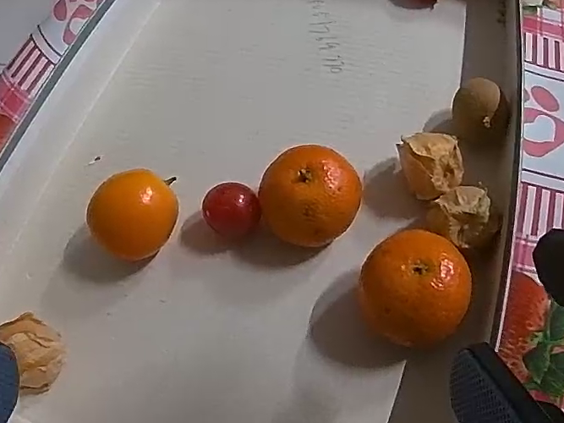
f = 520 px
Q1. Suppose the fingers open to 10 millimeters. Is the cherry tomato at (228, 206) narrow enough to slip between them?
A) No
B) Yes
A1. A

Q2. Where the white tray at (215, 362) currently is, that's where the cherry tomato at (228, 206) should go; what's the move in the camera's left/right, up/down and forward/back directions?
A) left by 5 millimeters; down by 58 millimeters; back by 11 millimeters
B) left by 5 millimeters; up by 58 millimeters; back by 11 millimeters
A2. A

